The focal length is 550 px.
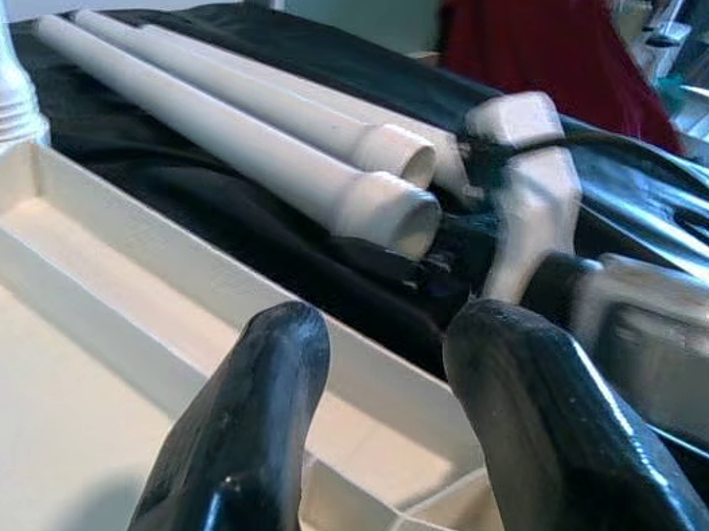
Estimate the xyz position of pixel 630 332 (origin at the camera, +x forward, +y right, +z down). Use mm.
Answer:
(221, 111, 27)

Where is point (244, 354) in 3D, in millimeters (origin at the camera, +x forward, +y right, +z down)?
(79, -16, 13)

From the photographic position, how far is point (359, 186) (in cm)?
29.3

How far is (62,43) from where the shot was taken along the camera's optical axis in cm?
46.9

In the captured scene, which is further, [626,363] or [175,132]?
[175,132]

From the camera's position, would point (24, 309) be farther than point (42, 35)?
No

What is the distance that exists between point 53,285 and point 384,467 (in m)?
0.159

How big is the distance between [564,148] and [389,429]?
0.485 ft

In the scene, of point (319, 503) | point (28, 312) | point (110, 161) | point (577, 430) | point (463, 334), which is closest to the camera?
point (577, 430)

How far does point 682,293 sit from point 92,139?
37.5 cm

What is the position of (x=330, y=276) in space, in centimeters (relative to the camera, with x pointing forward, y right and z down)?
(29.3, -1.3, 0.6)

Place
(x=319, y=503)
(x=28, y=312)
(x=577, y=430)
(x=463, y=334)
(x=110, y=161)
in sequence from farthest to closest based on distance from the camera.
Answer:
(x=110, y=161), (x=28, y=312), (x=319, y=503), (x=463, y=334), (x=577, y=430)

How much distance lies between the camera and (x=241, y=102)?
418mm

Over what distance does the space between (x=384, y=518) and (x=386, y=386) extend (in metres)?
0.066

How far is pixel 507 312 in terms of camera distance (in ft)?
0.293

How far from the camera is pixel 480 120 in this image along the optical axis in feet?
0.799

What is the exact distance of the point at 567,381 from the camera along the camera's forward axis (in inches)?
2.68

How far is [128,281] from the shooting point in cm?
27.7

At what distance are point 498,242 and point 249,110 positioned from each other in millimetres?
243

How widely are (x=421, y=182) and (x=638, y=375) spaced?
17.5 cm

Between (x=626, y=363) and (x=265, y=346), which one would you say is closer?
(x=265, y=346)

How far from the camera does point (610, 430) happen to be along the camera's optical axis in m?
0.062

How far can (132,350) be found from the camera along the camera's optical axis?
215 millimetres
